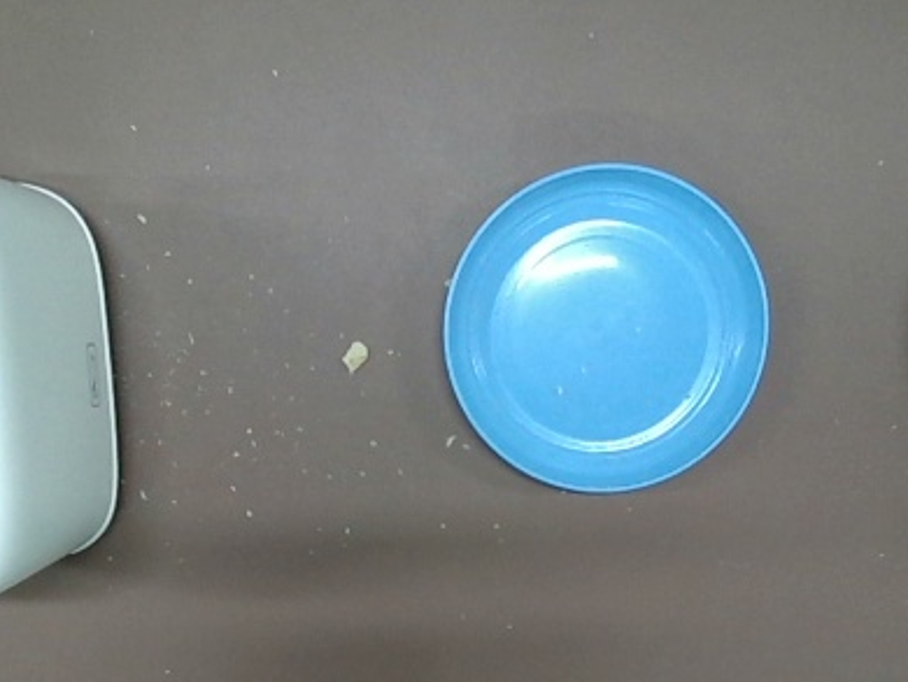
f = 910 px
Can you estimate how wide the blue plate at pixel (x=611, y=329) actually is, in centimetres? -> 19.9 centimetres.
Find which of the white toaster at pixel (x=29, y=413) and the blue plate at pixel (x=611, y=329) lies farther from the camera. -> The blue plate.
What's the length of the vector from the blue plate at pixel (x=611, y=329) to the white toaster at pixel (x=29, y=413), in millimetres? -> 338 millimetres.
